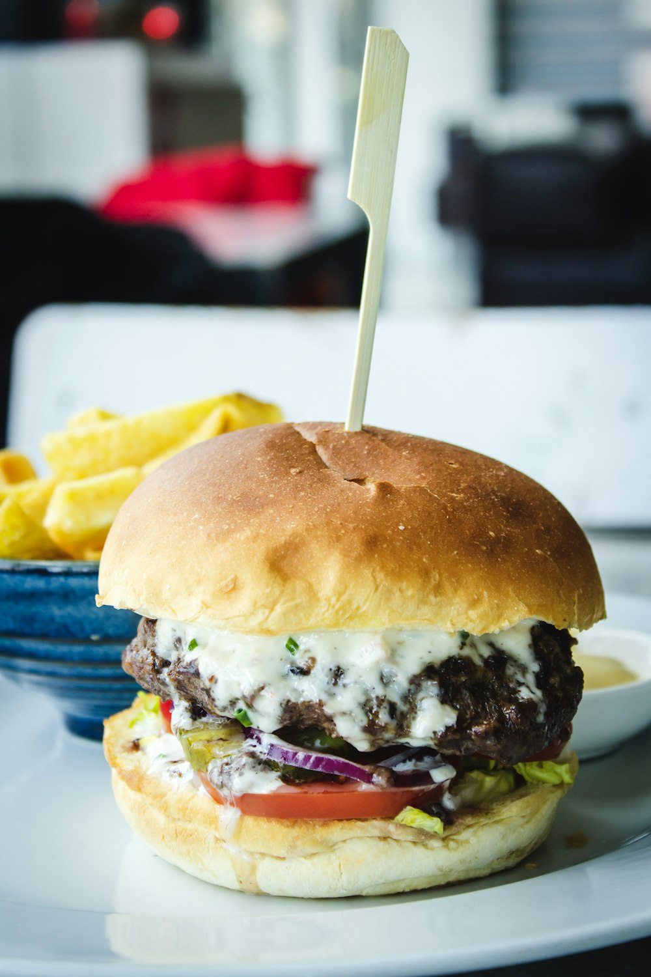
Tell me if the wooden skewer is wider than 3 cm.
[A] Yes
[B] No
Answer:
[B] No
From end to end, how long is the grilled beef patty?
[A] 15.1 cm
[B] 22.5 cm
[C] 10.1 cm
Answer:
[C] 10.1 cm
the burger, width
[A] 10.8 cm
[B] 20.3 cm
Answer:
[A] 10.8 cm
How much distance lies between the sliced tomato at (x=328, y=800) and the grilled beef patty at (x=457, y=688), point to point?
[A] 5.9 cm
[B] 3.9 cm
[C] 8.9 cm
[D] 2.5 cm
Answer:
[B] 3.9 cm
